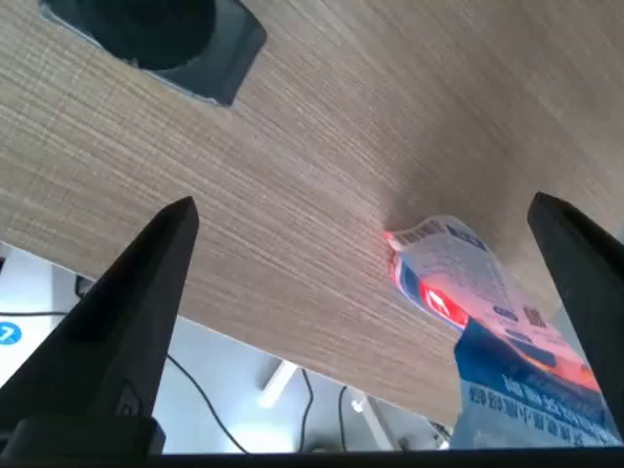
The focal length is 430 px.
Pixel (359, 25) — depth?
The camera is 24.6 centimeters from pixel (359, 25).
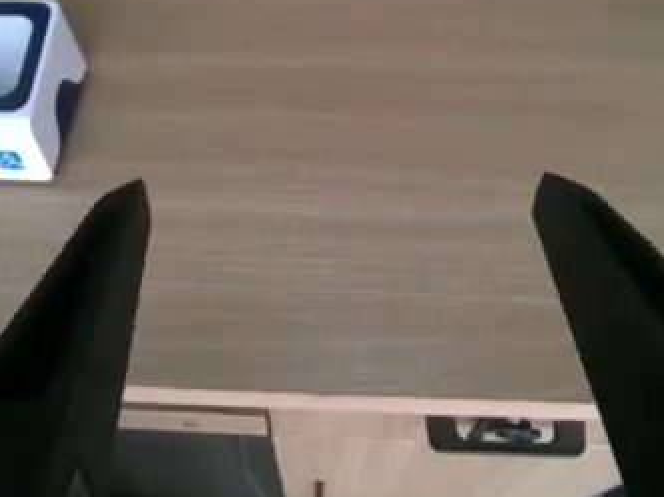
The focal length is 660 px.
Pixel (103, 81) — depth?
The camera is 48.5 centimeters from pixel (103, 81).
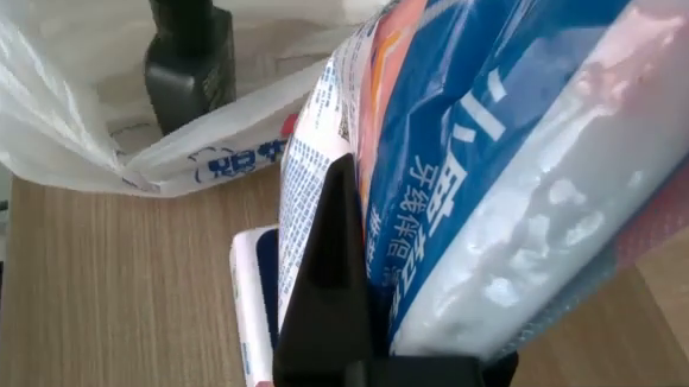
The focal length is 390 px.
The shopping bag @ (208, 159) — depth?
The camera is 25.6 centimeters from the shopping bag @ (208, 159).
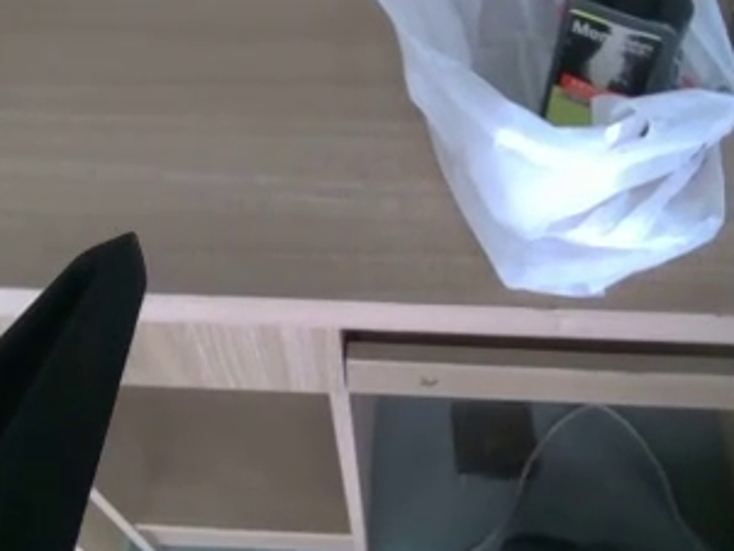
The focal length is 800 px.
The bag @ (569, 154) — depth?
The camera is 34.5 centimeters from the bag @ (569, 154).
